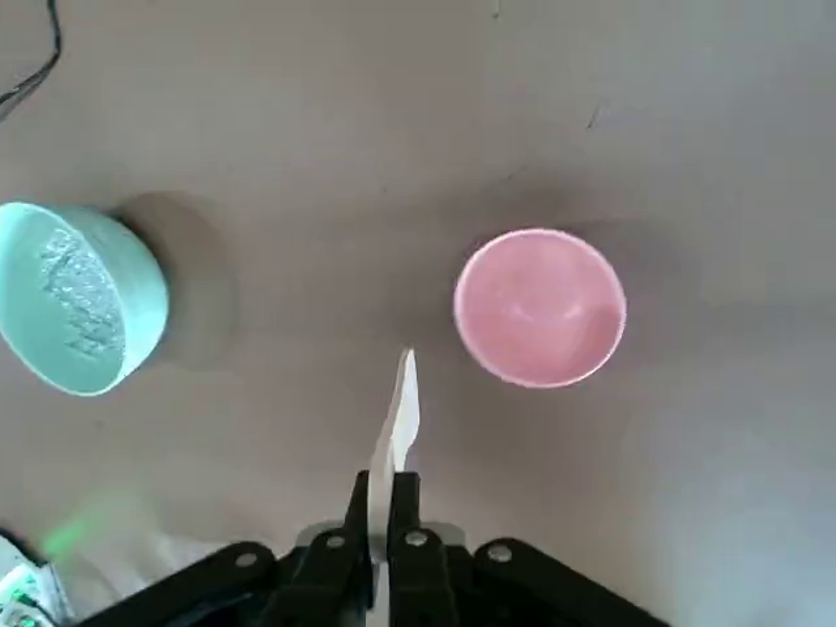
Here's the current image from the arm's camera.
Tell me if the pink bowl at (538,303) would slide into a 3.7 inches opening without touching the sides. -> nope
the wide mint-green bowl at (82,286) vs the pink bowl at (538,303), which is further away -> the wide mint-green bowl
